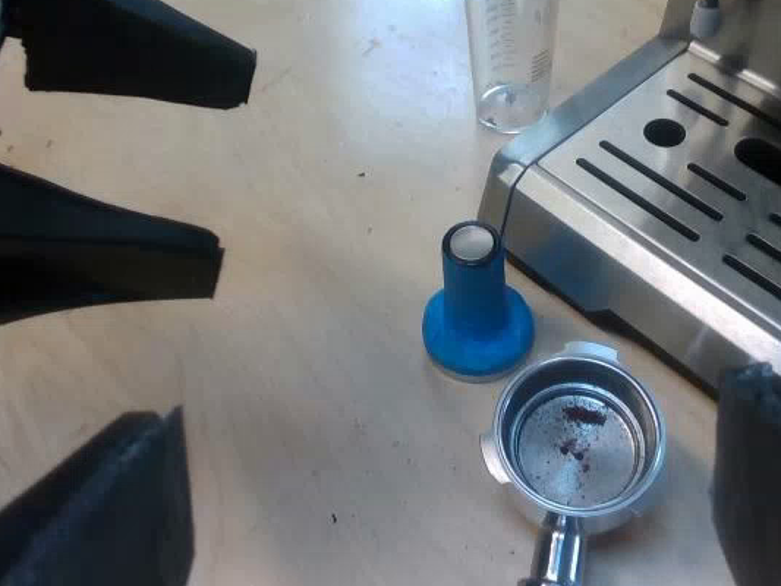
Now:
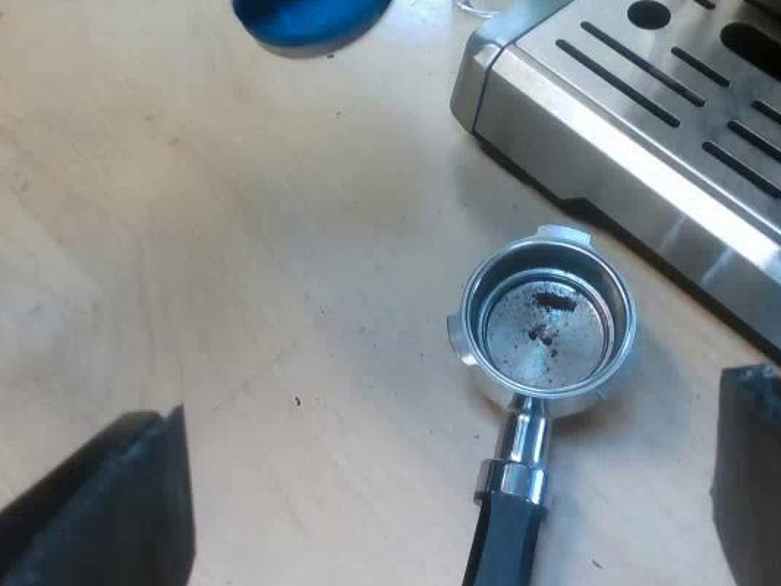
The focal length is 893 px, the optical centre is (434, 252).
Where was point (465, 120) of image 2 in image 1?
[491, 235]
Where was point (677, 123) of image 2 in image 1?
[697, 237]
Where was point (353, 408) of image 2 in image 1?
[389, 524]
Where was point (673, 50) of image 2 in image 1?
[689, 166]
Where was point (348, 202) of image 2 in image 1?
[380, 317]
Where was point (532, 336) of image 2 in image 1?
[563, 451]
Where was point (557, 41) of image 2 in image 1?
[578, 160]
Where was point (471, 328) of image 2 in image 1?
[503, 446]
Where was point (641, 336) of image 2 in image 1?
[672, 448]
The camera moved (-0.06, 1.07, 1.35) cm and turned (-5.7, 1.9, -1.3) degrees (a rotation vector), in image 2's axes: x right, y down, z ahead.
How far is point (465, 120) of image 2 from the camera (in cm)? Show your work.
In image 1: (491, 235)
Lens distortion: small
Corrected for the turn = (491, 235) rotated by (5.7, -1.9, 1.3) degrees = (463, 147)
Disparity in y = 147 − 120 = 27 px
Pixels from centre = 147 − 252 = -105 px
Depth = (focal length × move down − pixels from centre × move ahead) ÷ disparity = (893 × 1.07 − (-105) × 1.35) ÷ 27 = (955.51 − (-141.75)) ÷ 27 = 1097.26 ÷ 27 = 40.6 cm
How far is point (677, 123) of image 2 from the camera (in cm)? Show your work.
In image 1: (697, 237)
Lens distortion: small
Corrected for the turn = (697, 237) rotated by (5.7, -1.9, 1.3) degrees = (668, 154)
Disparity in y = 154 − 123 = 31 px
Pixels from centre = 154 − 252 = -98 px
Depth = (focal length × move down − pixels from centre × move ahead) ÷ disparity = (893 × 1.07 − (-98) × 1.35) ÷ 31 = (955.51 − (-132.3)) ÷ 31 = 1087.81 ÷ 31 = 35.1 cm
